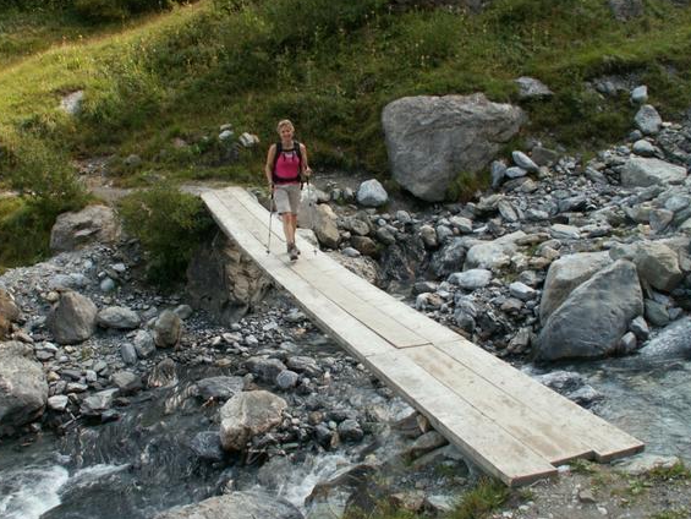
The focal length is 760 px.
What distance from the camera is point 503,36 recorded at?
19.4 m

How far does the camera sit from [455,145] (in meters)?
16.2

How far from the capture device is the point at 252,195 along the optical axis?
50.7 feet

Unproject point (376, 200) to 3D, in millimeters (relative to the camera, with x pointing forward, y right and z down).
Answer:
(15643, 632, -1229)

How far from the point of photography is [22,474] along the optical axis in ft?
30.6

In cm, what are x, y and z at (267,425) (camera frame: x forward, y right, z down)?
(890, -92, 195)

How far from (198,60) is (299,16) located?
125 inches

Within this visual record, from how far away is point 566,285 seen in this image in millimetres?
10238

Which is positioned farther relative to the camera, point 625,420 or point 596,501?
point 625,420

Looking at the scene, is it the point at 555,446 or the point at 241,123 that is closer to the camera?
the point at 555,446

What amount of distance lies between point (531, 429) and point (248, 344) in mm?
6158

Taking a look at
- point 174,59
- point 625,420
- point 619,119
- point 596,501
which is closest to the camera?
point 596,501

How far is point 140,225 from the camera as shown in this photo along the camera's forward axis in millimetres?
13434

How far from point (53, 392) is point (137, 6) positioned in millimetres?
20546

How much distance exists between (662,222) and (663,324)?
2806mm

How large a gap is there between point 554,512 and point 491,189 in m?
11.1

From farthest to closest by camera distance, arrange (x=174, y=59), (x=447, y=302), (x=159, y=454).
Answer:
(x=174, y=59), (x=447, y=302), (x=159, y=454)

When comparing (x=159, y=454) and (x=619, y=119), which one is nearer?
(x=159, y=454)

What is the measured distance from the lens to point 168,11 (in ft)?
86.8

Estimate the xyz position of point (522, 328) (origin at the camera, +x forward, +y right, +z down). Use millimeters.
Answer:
(10450, 2440, 950)

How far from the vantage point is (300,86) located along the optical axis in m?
19.1

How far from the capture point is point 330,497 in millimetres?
7334

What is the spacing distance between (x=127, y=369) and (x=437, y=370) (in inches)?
226
